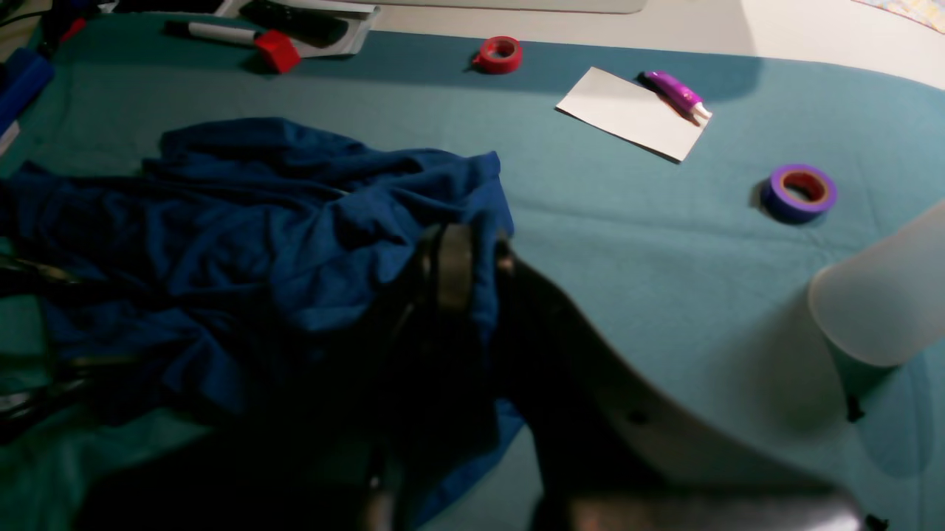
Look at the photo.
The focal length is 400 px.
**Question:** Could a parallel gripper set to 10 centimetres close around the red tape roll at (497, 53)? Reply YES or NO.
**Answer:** YES

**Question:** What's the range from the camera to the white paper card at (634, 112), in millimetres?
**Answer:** Depth: 404 millimetres.

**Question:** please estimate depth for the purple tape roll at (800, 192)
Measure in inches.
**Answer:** Around 13.5 inches.

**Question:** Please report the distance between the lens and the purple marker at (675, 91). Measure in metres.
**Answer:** I'd estimate 0.401 metres.

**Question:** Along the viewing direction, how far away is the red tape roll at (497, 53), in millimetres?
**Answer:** 455 millimetres, roughly.

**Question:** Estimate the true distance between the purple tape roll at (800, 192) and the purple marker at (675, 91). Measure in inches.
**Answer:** About 5.8 inches.

